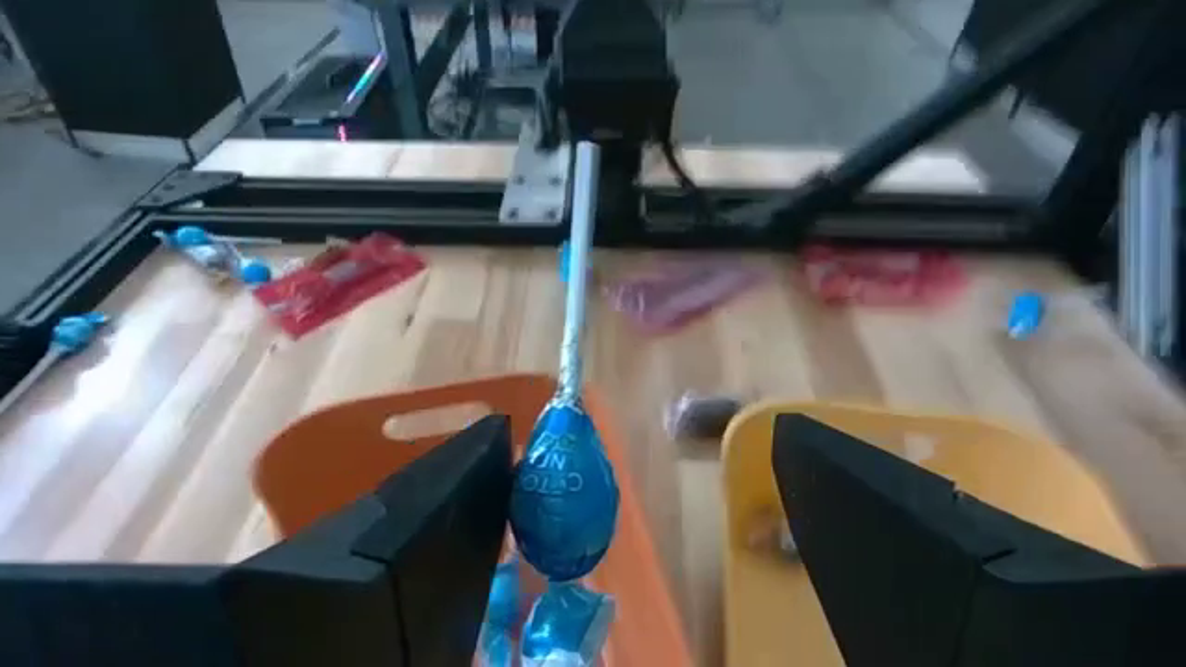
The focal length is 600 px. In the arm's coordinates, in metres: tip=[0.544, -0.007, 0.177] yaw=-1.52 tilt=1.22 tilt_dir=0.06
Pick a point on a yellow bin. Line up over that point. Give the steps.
Yellow bin: pixel (1038, 491)
Spot straight below the gripper: below the picture
Offset right in the picture ≈ 0.171 m
Offset up in the picture ≈ 0.077 m
Picture right, in the arm's axes = (cos(yaw), sin(yaw)) = (cos(-1.52), sin(-1.52)) = (0.051, -0.999)
Picture up, in the arm's axes = (-sin(yaw), cos(yaw)) = (0.999, 0.051)
Move = offset right × picture right + offset up × picture up = 0.171 × (0.051, -0.999) + 0.077 × (0.999, 0.051) = (0.086, -0.167) m
Goal = tip + move = (0.544, -0.007) + (0.086, -0.167) = (0.630, -0.174) m
Distance to move = √(0.086² + (-0.167)²) = 0.188 m
Lined up to begin with (within 0.02 m)? 0.188 ≥ 0.02, so no
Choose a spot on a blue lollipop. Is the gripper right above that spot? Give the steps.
Blue lollipop: pixel (558, 486)
Spot straight below the gripper: below the picture
Offset right in the picture ≈ -0.016 m
Offset up in the picture ≈ -0.013 m, after correcting for the viewing angle (in raw pixels, the point is above the landing spot)
Picture right, in the arm's axes = (cos(yaw), sin(yaw)) = (cos(-1.52), sin(-1.52)) = (0.051, -0.999)
Picture up, in the arm's axes = (-sin(yaw), cos(yaw)) = (0.999, 0.051)
Move = offset right × picture right + offset up × picture up = -0.016 × (0.051, -0.999) + (-0.013) × (0.999, 0.051) = (-0.014, 0.015) m
Goal = tip + move = (0.544, -0.007) + (-0.014, 0.015) = (0.530, 0.008) m
Distance to move = √((-0.014)² + 0.015²) = 0.021 m
Lined up (within 0.02 m)? 0.021 ≥ 0.02, so no
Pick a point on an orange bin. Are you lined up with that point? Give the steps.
Orange bin: pixel (353, 462)
Spot straight below the gripper: below the picture
Offset right in the picture ≈ -0.122 m
Offset up in the picture ≈ 0.097 m
Picture right, in the arm's axes = (cos(yaw), sin(yaw)) = (cos(-1.52), sin(-1.52)) = (0.051, -0.999)
Picture up, in the arm's axes = (-sin(yaw), cos(yaw)) = (0.999, 0.051)
Move = offset right × picture right + offset up × picture up = -0.122 × (0.051, -0.999) + 0.097 × (0.999, 0.051) = (0.091, 0.127) m
Goal = tip + move = (0.544, -0.007) + (0.091, 0.127) = (0.635, 0.120) m
Distance to move = √(0.091² + 0.127²) = 0.156 m
Lined up (within 0.02 m)? 0.156 ≥ 0.02, so no
